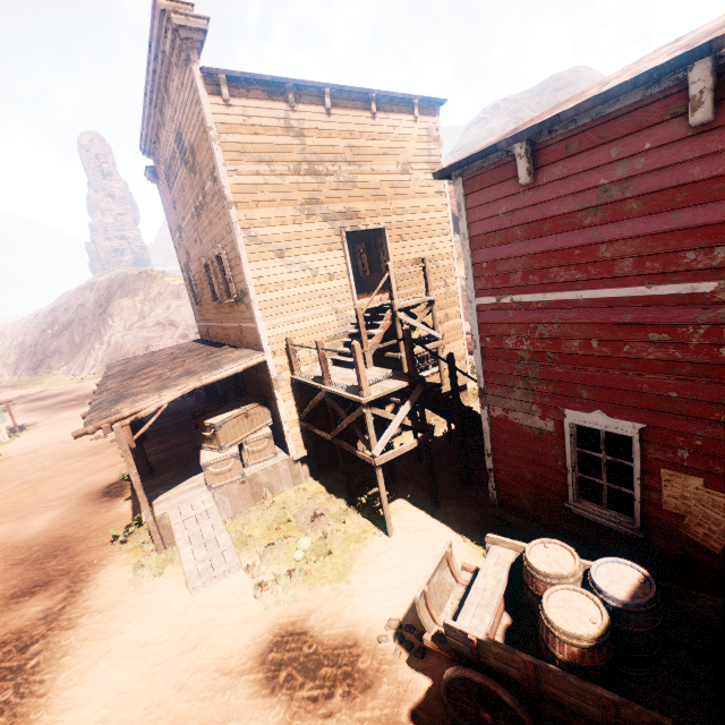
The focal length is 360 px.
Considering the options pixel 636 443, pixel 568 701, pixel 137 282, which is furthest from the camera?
pixel 137 282

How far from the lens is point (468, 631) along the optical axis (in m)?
4.16

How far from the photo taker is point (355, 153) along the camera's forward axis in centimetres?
1111

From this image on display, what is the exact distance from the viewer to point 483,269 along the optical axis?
5867 millimetres

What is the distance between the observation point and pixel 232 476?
9984mm

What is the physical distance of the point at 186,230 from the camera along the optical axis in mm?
14305

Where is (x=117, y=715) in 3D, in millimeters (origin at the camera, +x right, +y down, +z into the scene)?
(-3761, 5411, 5559)

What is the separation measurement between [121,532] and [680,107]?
46.4 ft

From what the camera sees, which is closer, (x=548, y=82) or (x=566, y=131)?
(x=566, y=131)

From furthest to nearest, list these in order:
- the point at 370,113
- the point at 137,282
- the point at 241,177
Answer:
the point at 137,282 → the point at 370,113 → the point at 241,177

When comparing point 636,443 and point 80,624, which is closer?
point 636,443

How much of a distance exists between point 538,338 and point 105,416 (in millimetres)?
9111

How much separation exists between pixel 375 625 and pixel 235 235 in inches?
362

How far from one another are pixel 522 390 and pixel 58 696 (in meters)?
9.22

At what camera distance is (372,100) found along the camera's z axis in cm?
1112

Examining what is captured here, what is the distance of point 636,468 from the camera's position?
473 centimetres

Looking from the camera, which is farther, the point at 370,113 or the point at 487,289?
the point at 370,113

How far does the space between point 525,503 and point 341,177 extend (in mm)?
9915

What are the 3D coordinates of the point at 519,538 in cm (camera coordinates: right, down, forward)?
(303, 340, 700)

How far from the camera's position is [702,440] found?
411 cm

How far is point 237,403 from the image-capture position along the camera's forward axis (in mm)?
11055

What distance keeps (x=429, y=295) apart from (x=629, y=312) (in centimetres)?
661

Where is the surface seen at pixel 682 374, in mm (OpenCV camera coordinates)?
(3614, 134, 4094)
